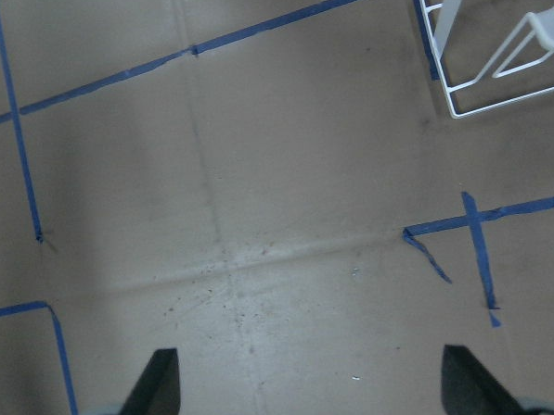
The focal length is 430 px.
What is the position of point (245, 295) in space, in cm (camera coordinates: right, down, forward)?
(-3.4, 9.5, 46.4)

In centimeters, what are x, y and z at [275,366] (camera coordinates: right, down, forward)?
(-0.2, 16.8, 45.8)

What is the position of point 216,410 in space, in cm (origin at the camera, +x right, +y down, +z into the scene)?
(-6.6, 22.4, 47.7)

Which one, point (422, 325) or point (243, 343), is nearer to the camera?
point (422, 325)

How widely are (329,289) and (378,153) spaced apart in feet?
0.476

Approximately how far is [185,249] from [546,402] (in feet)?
1.248

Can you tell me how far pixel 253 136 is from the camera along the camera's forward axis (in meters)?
0.456

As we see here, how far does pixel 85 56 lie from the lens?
0.507m

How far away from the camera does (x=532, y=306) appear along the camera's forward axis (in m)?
0.391

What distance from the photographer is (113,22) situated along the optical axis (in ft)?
1.625

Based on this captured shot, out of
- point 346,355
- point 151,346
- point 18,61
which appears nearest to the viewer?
point 346,355

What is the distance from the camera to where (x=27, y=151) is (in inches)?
21.00

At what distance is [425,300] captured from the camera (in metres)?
0.416

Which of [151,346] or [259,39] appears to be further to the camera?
[151,346]

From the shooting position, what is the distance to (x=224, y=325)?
1.548ft

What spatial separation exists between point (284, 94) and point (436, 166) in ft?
0.550

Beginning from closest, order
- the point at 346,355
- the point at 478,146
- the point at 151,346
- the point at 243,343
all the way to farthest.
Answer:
1. the point at 478,146
2. the point at 346,355
3. the point at 243,343
4. the point at 151,346

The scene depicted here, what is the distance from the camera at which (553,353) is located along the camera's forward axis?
388mm

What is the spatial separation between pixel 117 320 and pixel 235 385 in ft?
0.520

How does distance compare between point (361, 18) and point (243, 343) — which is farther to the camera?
point (243, 343)

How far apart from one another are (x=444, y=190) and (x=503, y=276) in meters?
0.094

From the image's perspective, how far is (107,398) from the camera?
51.5cm

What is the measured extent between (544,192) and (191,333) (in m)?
0.380
